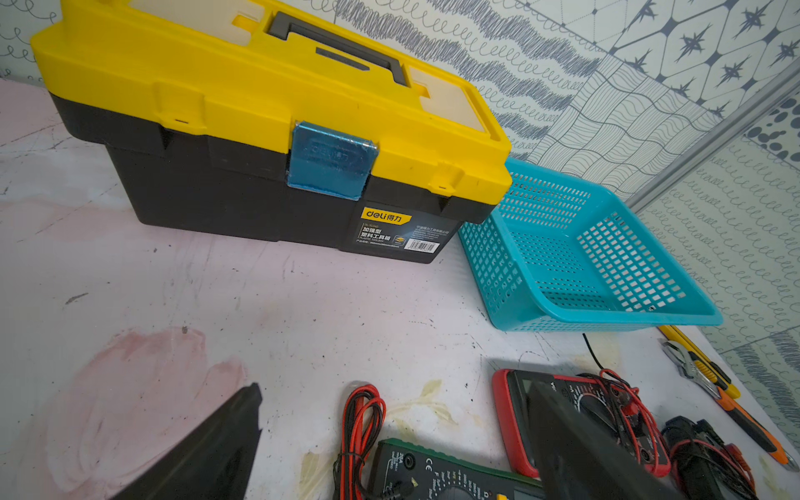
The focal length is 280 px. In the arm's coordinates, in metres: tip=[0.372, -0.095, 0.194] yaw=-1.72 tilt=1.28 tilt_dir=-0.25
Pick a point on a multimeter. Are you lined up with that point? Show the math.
Multimeter: at (584, 393)
Where the gripper would land if it went straight down: (320, 483)
Error right in the image ~ 0.269 m
Error up in the image ~ 0.078 m
Image right, in the arm's axes = (cos(yaw), sin(yaw)) = (cos(-1.72), sin(-1.72)) = (-0.149, -0.989)
Image up, in the arm's axes = (-sin(yaw), cos(yaw)) = (0.989, -0.149)
Move = error right * image right + error up * image up = 0.269 * (-0.149, -0.989) + 0.078 * (0.989, -0.149) = (0.037, -0.278) m
Target = tip + move = (0.372, -0.095) + (0.037, -0.278) = (0.409, -0.373) m
Length of the move = sqrt(0.037**2 + (-0.278)**2) = 0.280 m
Lined up (within 0.02 m)? 0.280 >= 0.02, so no
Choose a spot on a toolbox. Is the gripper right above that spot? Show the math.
Toolbox: at (273, 129)
Where the gripper would land if it went straight down: (320, 483)
Error right in the image ~ -0.087 m
Error up in the image ~ 0.168 m
Image right, in the arm's axes = (cos(yaw), sin(yaw)) = (cos(-1.72), sin(-1.72)) = (-0.149, -0.989)
Image up, in the arm's axes = (-sin(yaw), cos(yaw)) = (0.989, -0.149)
Move = error right * image right + error up * image up = -0.087 * (-0.149, -0.989) + 0.168 * (0.989, -0.149) = (0.179, 0.061) m
Target = tip + move = (0.372, -0.095) + (0.179, 0.061) = (0.551, -0.034) m
Length of the move = sqrt(0.179**2 + 0.061**2) = 0.189 m
Lined up (within 0.02 m)? 0.189 >= 0.02, so no
